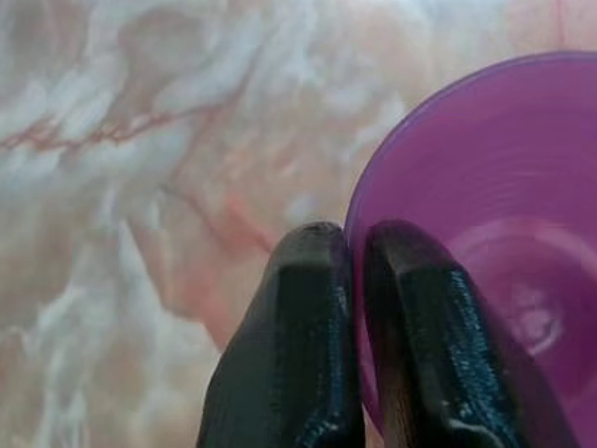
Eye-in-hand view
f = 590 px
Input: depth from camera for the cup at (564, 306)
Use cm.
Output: Approximately 15.2 centimeters.
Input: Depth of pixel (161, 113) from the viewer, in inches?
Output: Approximately 10.8 inches.
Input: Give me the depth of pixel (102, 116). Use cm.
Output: Approximately 29.7 centimeters.
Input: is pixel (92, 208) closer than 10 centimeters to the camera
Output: No.
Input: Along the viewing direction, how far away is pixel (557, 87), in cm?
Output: Approximately 11.2 centimeters.
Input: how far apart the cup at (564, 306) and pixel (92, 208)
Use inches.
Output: Approximately 8.3 inches.
